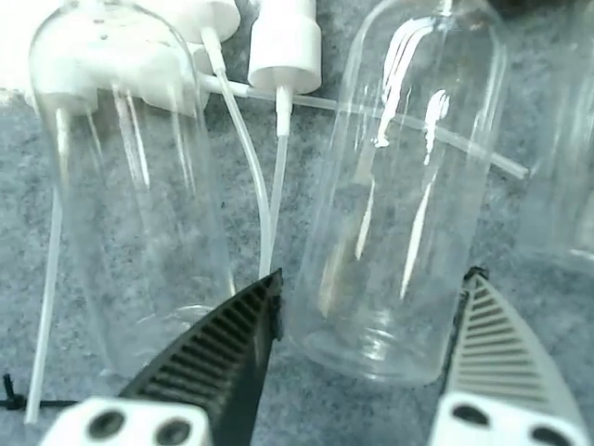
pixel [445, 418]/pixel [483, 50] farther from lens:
Pixel [483, 50]
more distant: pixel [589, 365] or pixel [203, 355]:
Pixel [589, 365]
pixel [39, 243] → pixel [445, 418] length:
0.159 m
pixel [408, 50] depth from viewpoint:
0.135 m
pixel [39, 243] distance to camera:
0.165 m
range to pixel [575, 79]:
0.124 m
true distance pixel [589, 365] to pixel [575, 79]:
0.084 m
